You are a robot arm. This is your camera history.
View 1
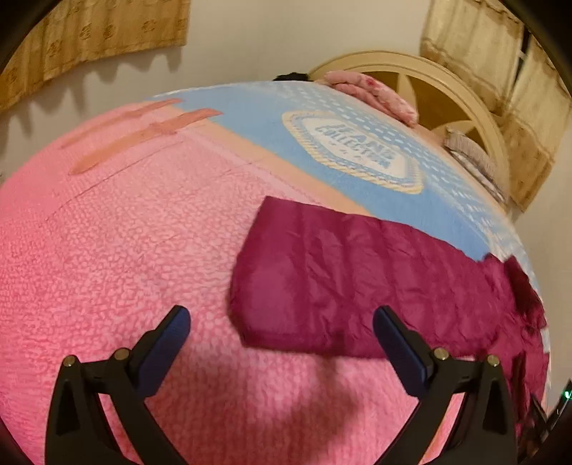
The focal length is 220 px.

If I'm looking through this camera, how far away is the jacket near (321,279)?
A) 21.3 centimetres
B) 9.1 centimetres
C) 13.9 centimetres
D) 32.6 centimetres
C)
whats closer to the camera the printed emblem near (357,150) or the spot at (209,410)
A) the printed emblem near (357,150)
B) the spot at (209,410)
B)
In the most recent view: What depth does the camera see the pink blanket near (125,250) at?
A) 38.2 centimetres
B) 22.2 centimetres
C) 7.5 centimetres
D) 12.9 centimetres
D)
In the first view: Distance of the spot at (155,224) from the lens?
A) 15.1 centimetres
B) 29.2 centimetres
A)
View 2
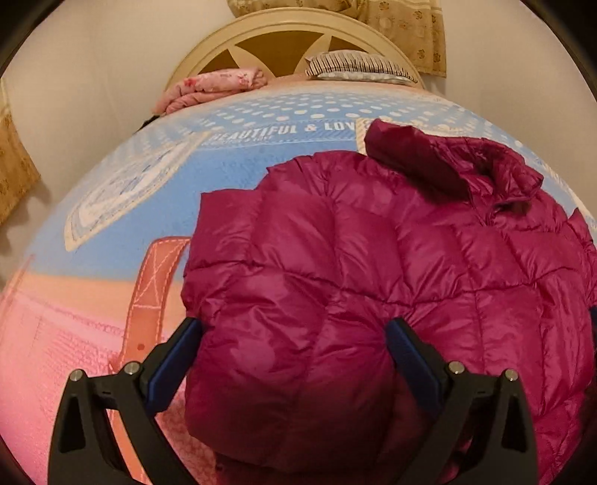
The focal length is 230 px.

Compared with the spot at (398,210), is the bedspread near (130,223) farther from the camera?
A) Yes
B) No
A)
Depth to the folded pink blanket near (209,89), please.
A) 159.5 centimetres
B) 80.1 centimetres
B)
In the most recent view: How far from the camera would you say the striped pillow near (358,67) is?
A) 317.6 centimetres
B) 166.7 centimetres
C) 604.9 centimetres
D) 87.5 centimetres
D)
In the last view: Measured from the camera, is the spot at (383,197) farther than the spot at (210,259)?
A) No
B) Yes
B)
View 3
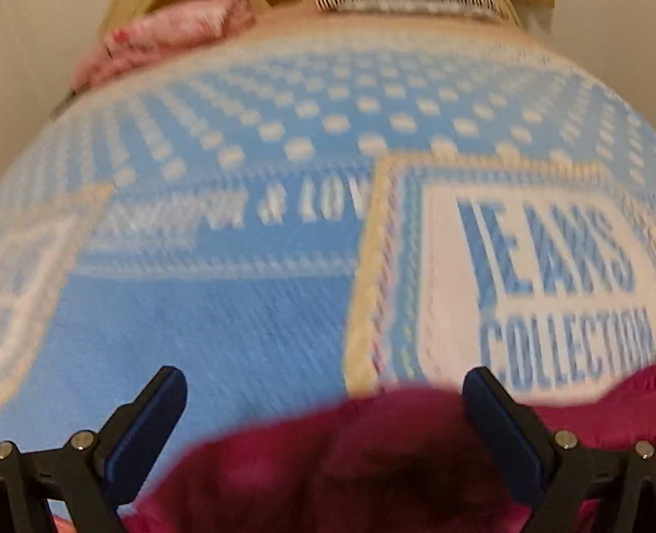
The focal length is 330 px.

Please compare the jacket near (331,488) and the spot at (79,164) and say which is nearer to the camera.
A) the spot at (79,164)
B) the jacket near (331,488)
B)
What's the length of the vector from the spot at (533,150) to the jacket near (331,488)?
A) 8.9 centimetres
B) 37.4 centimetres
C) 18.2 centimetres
B)
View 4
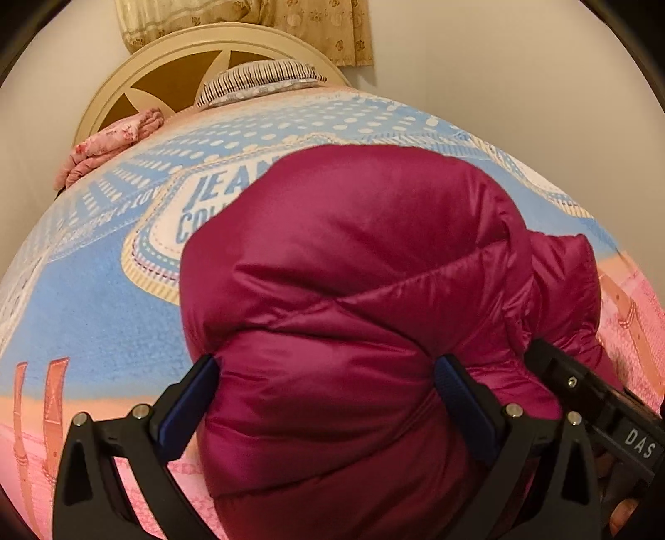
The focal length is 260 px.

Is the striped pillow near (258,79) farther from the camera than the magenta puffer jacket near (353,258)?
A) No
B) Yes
B)
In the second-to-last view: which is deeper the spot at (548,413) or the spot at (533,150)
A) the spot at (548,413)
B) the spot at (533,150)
B)
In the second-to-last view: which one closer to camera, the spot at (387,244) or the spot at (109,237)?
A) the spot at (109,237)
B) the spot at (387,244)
B)
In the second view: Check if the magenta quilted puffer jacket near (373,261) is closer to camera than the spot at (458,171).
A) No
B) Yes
B)
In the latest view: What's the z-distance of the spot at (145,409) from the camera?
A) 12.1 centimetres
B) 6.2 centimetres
B)
